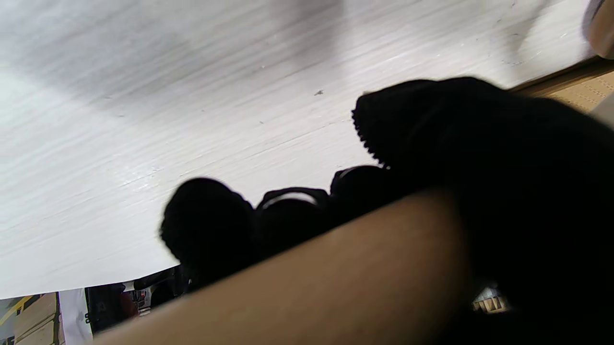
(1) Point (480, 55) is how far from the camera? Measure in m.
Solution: 0.147 meters
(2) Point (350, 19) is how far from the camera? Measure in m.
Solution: 0.108 meters
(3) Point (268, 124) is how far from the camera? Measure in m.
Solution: 0.160 meters
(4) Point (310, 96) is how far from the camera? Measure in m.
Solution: 0.146 meters
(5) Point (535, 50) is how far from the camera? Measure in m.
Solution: 0.156 meters
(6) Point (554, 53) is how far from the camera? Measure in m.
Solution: 0.164 meters
